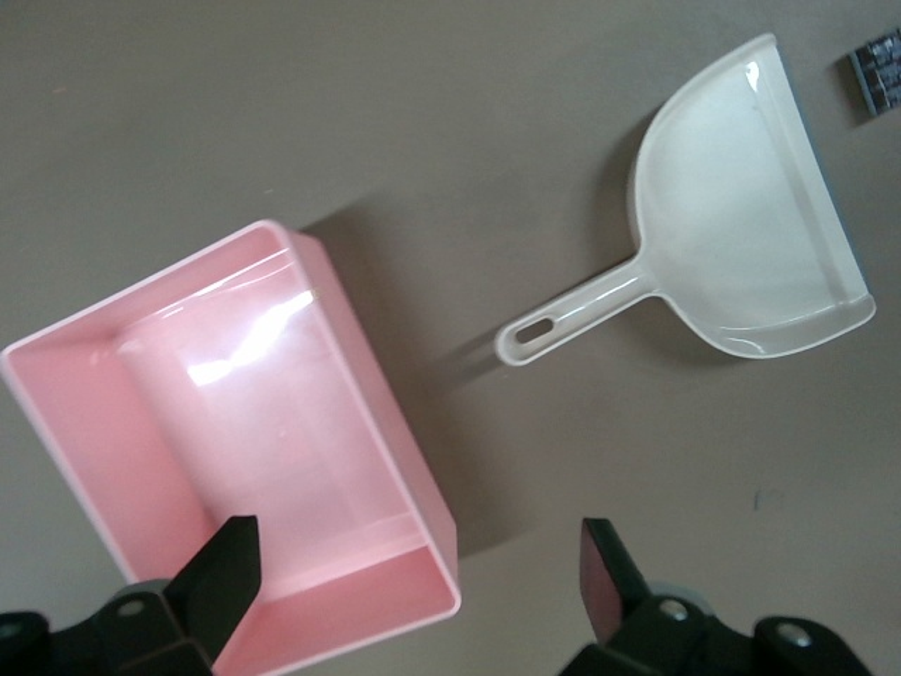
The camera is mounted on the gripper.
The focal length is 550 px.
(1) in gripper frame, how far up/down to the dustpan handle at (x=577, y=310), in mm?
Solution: Up 64 millimeters
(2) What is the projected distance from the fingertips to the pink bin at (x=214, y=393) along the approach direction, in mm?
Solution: 334 millimeters
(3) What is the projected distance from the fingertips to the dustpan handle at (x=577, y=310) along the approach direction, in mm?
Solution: 297 millimeters
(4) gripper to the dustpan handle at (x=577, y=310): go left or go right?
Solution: Right
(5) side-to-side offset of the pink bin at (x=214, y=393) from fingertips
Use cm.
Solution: Left 21.0 centimeters
